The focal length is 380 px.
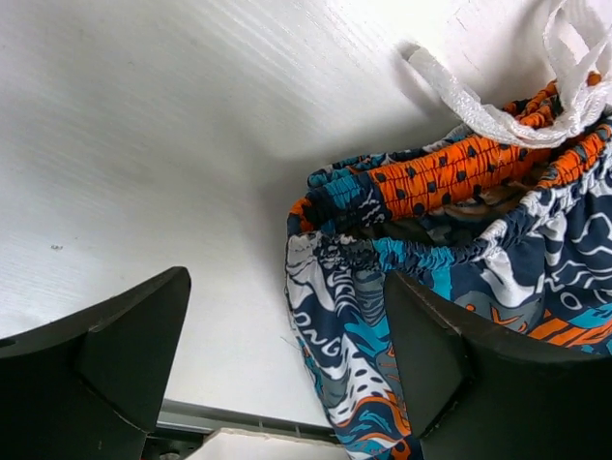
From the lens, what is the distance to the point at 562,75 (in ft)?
0.543

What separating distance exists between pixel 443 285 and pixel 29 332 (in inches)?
6.18

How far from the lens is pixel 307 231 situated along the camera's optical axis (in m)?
0.168

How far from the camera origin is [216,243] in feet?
0.705

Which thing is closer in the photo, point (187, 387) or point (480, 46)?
point (480, 46)

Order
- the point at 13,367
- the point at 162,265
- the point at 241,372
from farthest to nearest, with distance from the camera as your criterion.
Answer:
the point at 241,372 > the point at 162,265 > the point at 13,367

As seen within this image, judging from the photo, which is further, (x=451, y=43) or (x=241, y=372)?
(x=241, y=372)

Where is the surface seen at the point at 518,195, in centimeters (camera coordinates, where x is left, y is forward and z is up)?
(-9.7, 17.3, 1.6)

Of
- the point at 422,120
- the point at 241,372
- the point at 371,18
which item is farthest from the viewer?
the point at 241,372

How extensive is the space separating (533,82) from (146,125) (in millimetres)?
181

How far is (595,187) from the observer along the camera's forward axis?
0.178m

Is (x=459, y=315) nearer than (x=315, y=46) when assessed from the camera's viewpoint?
Yes

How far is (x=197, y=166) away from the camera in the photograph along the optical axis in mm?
180

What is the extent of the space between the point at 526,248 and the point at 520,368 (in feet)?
0.472

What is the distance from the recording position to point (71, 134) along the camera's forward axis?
159 millimetres

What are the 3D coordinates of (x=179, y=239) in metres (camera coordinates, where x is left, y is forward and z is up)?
(0.070, 0.208, -0.005)

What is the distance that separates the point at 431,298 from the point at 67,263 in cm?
19.4

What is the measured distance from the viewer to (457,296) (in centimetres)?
18.3

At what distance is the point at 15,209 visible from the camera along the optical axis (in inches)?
6.99

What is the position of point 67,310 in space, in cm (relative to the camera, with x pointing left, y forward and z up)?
(14.8, 22.9, -5.0)

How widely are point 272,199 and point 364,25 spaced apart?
0.091 m

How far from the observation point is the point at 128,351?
98 mm

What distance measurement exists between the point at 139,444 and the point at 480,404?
0.300ft
